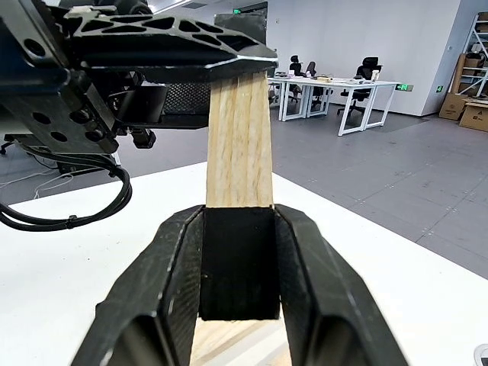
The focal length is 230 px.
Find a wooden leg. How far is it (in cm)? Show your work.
Pixel: (239, 168)
Opposite edges: (209, 140), (270, 139)
Apparent span = sqrt((270 - 209)^2 + (140 - 139)^2) = 61 px
Physical span ≈ 2.8 cm
Depth = focal length * physical span / apparent span = 230 * 2.8 / 61 = 10.6 cm
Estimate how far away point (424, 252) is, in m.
0.375
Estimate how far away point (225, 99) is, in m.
0.109
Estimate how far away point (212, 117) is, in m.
0.108
